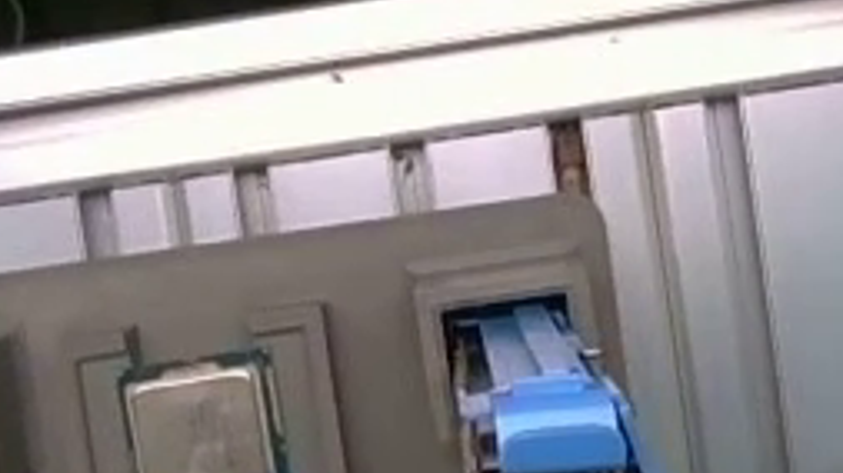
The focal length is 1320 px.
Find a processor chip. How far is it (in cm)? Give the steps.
Location: (208, 454)
Endpoints: (134, 448), (276, 426)
Size in the image = sqrt((276 - 134)^2 + (448 - 426)^2) = 144 px
Actual size: about 3.4 cm
Distance from the camera = focal length * actual size / size in the image = 1320 * 3.4 / 144 = 31.2 cm
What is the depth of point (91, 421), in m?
0.319
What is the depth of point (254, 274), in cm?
32.7
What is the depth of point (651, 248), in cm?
33.6
